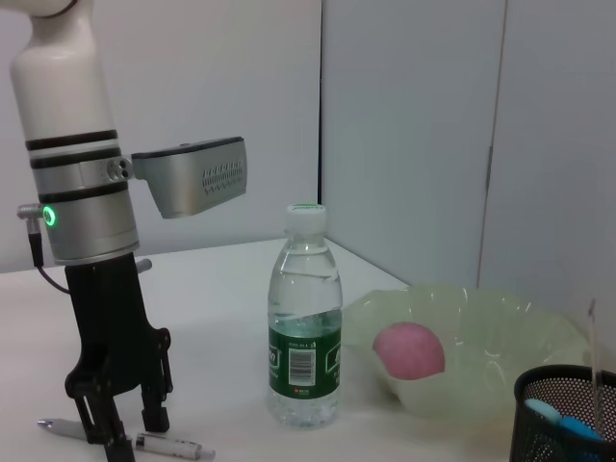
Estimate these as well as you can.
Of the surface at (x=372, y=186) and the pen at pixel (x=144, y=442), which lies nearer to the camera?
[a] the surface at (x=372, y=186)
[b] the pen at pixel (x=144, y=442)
b
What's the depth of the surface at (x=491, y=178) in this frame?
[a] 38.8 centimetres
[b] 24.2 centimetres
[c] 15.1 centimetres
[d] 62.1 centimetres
d
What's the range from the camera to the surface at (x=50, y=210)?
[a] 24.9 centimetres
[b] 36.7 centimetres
b
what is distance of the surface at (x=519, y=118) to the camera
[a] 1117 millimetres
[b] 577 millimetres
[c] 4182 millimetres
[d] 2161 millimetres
b
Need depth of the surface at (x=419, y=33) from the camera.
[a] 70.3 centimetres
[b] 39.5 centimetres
a
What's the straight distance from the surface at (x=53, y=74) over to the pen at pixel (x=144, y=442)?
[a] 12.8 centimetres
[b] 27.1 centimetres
b
